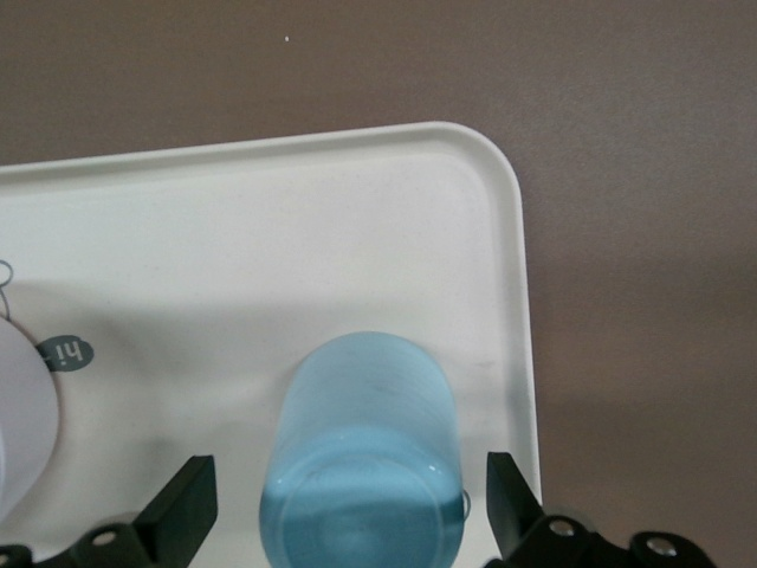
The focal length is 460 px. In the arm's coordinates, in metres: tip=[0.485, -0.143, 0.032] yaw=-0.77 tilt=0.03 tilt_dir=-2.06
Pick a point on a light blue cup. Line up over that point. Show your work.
Light blue cup: pixel (363, 488)
Spot straight below the gripper: (353, 462)
Error right in the image ≈ 0.005 m
Error up in the image ≈ 0.016 m (measured in the arm's xy plane; from this camera angle, the point appears below the landing spot)
Image right, in the arm's axes = (cos(yaw), sin(yaw)) = (cos(-0.77), sin(-0.77)) = (0.718, -0.696)
Image up, in the arm's axes = (-sin(yaw), cos(yaw)) = (0.696, 0.718)
Move = error right × image right + error up × image up = 0.005 × (0.718, -0.696) + 0.016 × (0.696, 0.718) = (0.015, 0.008) m
Target = tip + move = (0.485, -0.143) + (0.015, 0.008) = (0.500, -0.135) m
Distance to move = √(0.015² + 0.008²) = 0.017 m
Lined up already (within 0.02 m)? 0.017 < 0.02, so yes
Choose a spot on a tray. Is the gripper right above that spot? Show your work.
Tray: pixel (204, 265)
Spot straight below the gripper: (353, 462)
Error right in the image ≈ -0.064 m
Error up in the image ≈ 0.069 m
Image right, in the arm's axes = (cos(yaw), sin(yaw)) = (cos(-0.77), sin(-0.77)) = (0.718, -0.696)
Image up, in the arm's axes = (-sin(yaw), cos(yaw)) = (0.696, 0.718)
Move = error right × image right + error up × image up = -0.064 × (0.718, -0.696) + 0.069 × (0.696, 0.718) = (0.002, 0.094) m
Target = tip + move = (0.485, -0.143) + (0.002, 0.094) = (0.487, -0.049) m
Distance to move = √(0.002² + 0.094²) = 0.094 m
Lined up (within 0.02 m)? 0.094 ≥ 0.02, so no
